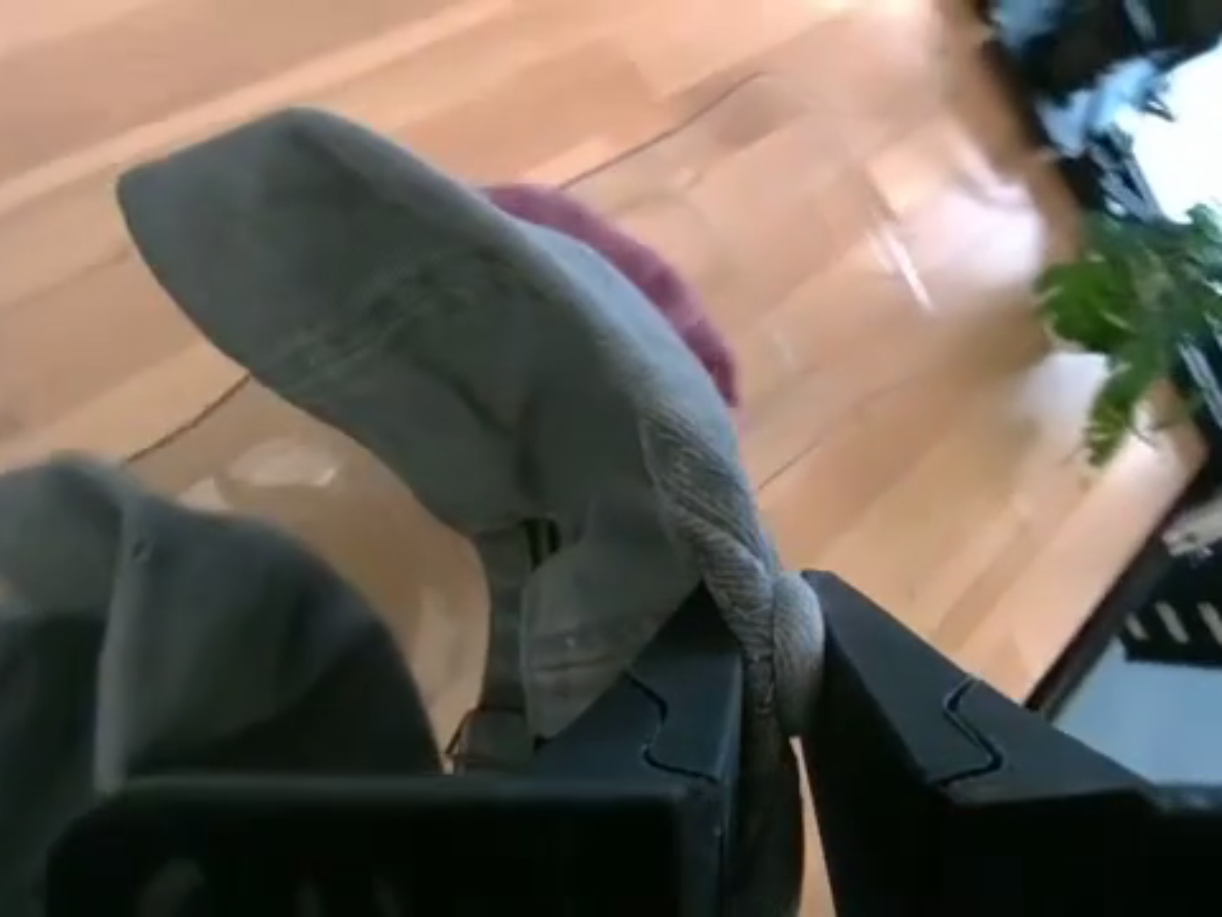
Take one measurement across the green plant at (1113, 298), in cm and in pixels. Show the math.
Actual size ≈ 10.3 cm
Edge pixels: (1070, 259), (1177, 358)
Apparent size = √((1177 - 1070)² + (358 - 259)²) = 146 px
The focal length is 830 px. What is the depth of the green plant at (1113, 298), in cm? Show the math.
Distance from the camera = focal length · actual size / apparent size = 830 · 10.3 / 146 = 58.6 cm
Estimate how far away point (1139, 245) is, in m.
0.561
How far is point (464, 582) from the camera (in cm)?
40.7
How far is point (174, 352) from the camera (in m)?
0.361
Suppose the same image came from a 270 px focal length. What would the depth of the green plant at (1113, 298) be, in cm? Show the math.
Distance from the camera = focal length · actual size / apparent size = 270 · 10.3 / 146 = 19.0 cm
